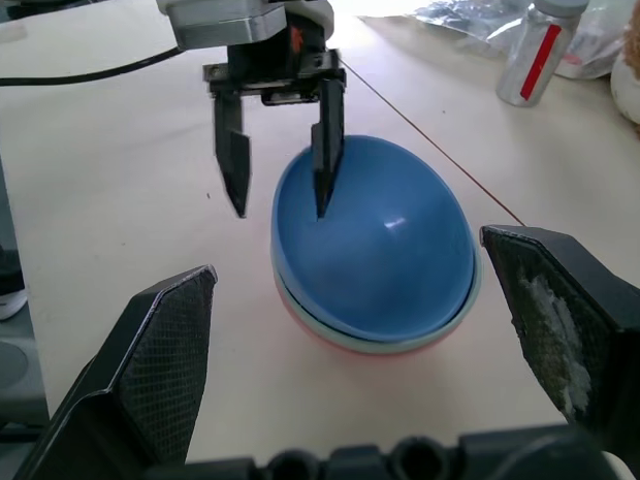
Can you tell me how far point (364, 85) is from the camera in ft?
1.53

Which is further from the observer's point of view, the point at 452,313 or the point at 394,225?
the point at 394,225

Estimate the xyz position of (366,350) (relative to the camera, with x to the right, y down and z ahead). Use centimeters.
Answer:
(2.4, 5.7, 21.1)

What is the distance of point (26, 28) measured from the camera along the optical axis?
1.835 feet

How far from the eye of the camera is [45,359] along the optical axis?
0.919 feet

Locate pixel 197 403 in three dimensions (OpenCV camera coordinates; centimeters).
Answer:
(-2.5, 3.3, 8.2)

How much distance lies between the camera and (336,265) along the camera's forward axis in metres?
0.26

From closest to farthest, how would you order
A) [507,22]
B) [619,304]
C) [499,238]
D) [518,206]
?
[619,304], [499,238], [518,206], [507,22]

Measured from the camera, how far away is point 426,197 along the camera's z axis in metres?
0.26

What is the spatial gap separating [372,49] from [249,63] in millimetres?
372

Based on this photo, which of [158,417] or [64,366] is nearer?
[158,417]

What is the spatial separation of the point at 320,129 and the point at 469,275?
0.11 m

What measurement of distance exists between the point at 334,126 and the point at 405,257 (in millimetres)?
97

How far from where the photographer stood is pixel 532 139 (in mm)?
431

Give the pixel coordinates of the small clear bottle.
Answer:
[542, 50]

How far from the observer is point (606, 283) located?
6.5cm

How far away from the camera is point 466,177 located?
38.7cm

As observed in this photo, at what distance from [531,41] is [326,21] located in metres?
0.31
